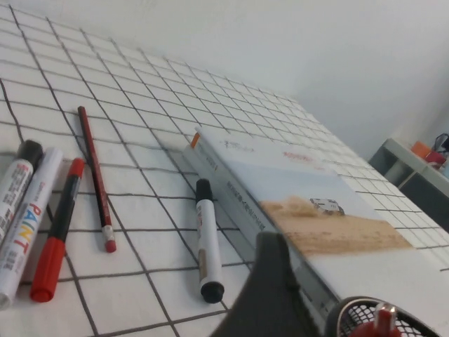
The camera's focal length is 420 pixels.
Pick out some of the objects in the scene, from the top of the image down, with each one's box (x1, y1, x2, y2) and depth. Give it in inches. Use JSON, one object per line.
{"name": "dark red pencil", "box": [78, 106, 116, 253], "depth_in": 10.9}
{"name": "white paint marker", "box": [0, 140, 43, 246], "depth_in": 10.3}
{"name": "white paint marker", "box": [0, 148, 63, 310], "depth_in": 8.7}
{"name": "red and black marker", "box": [30, 158, 84, 303], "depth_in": 8.8}
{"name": "white paint marker", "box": [196, 179, 224, 303], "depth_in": 11.1}

